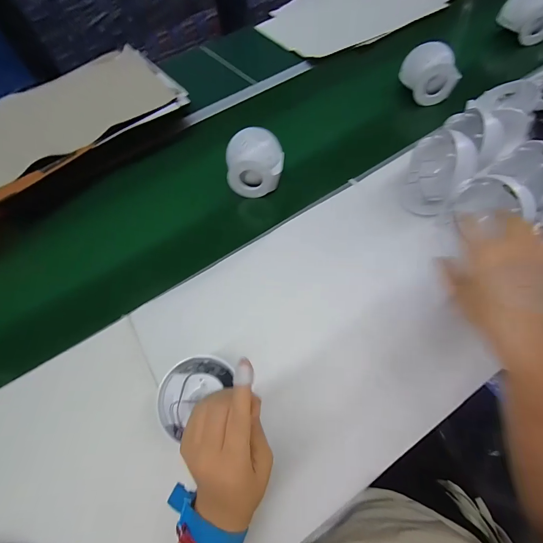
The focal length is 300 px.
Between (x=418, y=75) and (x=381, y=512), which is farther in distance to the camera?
(x=418, y=75)

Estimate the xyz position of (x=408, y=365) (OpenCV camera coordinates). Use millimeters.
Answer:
(196, 134, 430)

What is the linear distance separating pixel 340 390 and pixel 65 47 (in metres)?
2.028

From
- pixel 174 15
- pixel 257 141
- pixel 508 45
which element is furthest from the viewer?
pixel 174 15

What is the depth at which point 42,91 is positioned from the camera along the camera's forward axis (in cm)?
77.6

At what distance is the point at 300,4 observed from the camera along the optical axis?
3.313 feet

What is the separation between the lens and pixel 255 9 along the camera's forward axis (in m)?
1.814

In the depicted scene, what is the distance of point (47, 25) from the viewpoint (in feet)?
4.616

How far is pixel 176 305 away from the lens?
0.481m

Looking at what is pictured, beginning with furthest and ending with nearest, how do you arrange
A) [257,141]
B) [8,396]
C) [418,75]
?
[418,75] → [257,141] → [8,396]

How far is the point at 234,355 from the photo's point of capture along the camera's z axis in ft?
1.484

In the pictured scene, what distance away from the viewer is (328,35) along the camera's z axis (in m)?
1.068

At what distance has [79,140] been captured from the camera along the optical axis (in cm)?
86.6

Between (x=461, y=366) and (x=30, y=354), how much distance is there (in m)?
0.818

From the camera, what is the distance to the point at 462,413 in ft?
1.981

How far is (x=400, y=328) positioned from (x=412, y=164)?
0.314 meters

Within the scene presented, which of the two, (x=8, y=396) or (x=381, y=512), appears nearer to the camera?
(x=381, y=512)

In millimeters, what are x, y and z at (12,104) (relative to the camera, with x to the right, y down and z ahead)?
(-627, -404, 730)

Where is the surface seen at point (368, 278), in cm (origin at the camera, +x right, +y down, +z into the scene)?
(15.8, 1.1, 48.9)

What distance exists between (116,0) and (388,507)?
2163mm

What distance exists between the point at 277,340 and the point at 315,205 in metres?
0.258

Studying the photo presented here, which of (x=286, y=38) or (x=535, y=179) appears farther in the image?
(x=286, y=38)

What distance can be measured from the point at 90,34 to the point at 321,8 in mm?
1233
